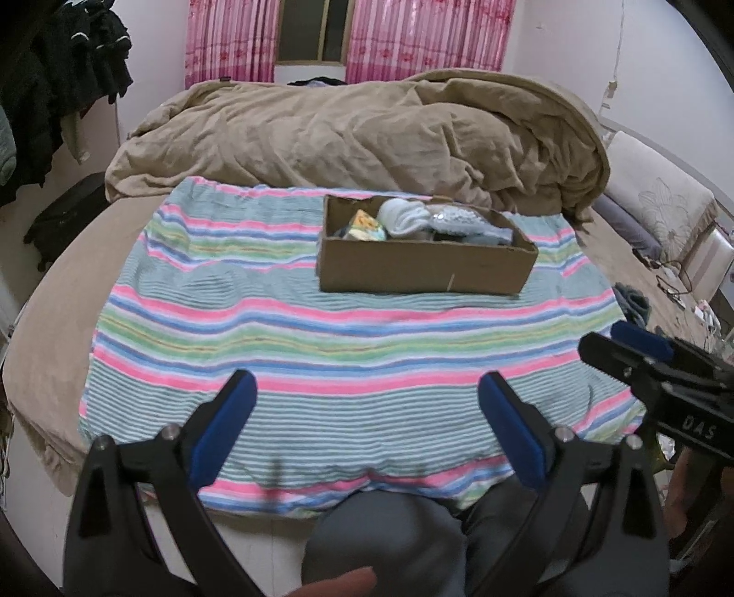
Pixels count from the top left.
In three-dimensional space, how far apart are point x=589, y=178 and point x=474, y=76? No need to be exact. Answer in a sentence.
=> That's roughly 0.38 m.
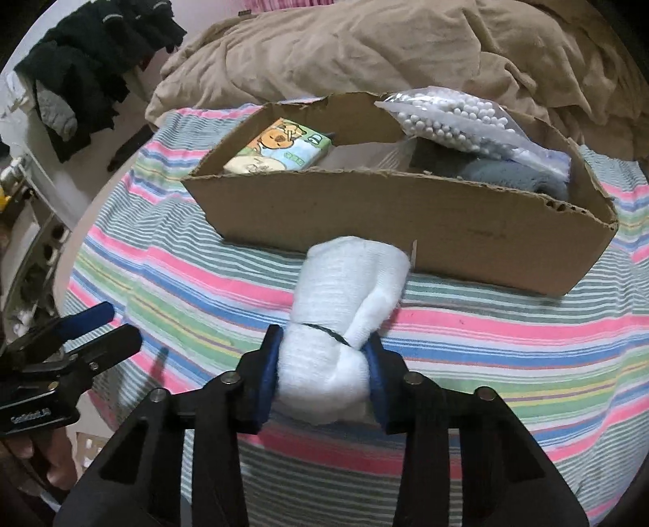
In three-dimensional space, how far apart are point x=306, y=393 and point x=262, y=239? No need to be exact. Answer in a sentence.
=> That's roughly 0.11 m.
